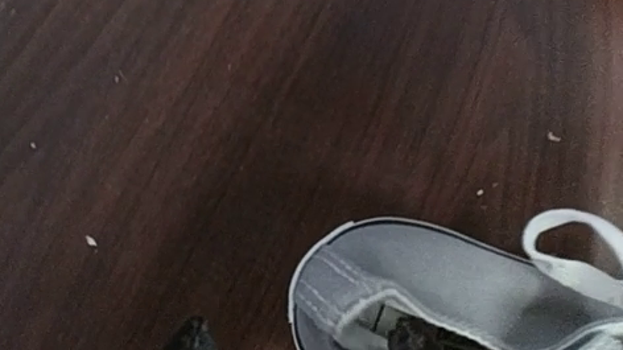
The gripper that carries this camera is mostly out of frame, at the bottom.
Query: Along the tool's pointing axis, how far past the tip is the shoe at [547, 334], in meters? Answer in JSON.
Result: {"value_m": 0.011}
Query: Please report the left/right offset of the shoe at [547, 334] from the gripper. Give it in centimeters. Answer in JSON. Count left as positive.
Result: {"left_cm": -7.7}
